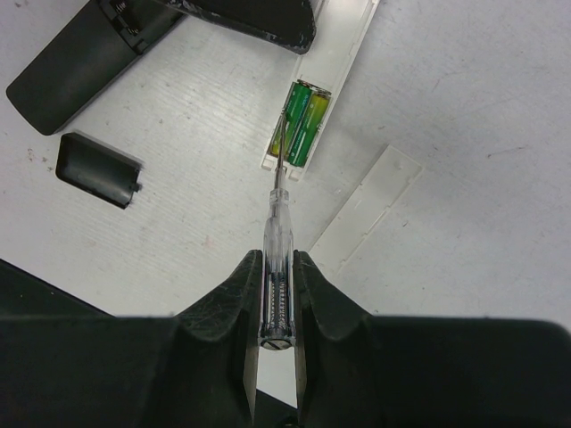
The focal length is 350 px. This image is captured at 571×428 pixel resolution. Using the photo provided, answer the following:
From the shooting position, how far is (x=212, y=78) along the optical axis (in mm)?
221

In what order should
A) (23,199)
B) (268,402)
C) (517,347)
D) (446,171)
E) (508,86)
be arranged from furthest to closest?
(268,402) → (23,199) → (446,171) → (508,86) → (517,347)

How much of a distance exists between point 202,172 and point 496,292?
0.778 feet

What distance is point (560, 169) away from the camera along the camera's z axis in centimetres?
22.0

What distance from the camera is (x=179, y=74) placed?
0.729 ft

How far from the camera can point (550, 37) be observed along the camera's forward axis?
0.624ft

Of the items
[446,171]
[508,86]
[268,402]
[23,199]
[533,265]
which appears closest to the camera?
[508,86]

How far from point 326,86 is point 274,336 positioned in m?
0.149

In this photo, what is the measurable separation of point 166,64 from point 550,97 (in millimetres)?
232

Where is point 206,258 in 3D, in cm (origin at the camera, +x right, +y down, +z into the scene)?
(-6.2, 3.6, 28.3)

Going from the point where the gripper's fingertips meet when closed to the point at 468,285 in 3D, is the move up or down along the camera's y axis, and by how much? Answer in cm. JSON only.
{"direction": "down", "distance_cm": 3.7}

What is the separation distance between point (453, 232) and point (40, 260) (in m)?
0.340

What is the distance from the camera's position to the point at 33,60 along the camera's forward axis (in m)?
0.229

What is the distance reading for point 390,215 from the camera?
24.7cm

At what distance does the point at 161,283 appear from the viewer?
30.0cm

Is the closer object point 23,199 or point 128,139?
point 128,139

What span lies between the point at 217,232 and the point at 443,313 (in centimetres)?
19.0

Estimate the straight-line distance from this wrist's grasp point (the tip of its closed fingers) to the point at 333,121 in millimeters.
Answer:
113

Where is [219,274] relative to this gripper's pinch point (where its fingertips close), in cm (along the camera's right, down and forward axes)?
(-4.9, 3.2, 13.9)

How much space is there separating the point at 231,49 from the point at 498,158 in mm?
180

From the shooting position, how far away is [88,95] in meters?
0.225

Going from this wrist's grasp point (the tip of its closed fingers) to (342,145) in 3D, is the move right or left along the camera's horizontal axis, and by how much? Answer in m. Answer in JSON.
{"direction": "right", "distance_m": 0.041}

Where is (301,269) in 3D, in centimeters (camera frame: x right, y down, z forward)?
(0.6, 1.9, 11.5)

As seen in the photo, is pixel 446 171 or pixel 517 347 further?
pixel 446 171

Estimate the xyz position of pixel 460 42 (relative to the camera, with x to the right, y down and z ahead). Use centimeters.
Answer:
(10.0, -9.6, 19.6)

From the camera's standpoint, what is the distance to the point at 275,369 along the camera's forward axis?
33.0cm

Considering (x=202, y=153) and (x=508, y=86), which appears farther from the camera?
(x=202, y=153)
